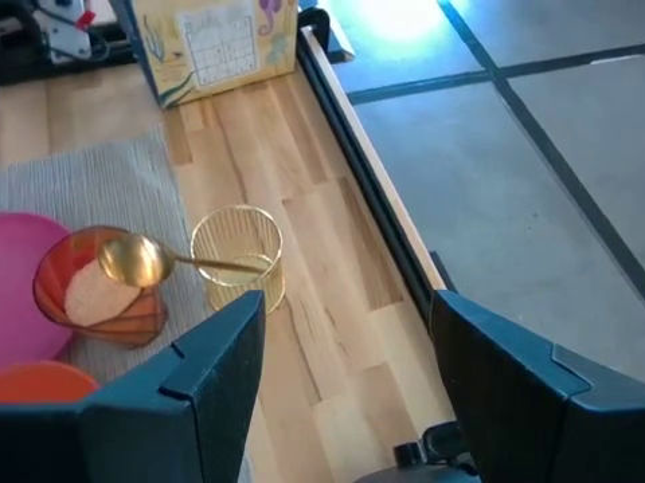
[INFO] camera depth of the gold spoon at pixel (x=153, y=259): 31.7 cm
[INFO] the gold spoon at pixel (x=153, y=259) offset from gripper (L/R): 13.0 cm to the left
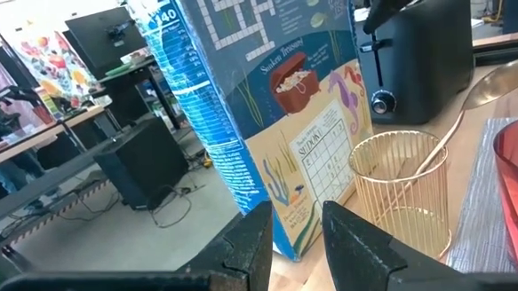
[INFO] camera depth of the gold spoon at pixel (x=506, y=79): 18.2 cm
[INFO] the gold spoon at pixel (x=506, y=79) offset from gripper (L/R): 13.9 cm to the right
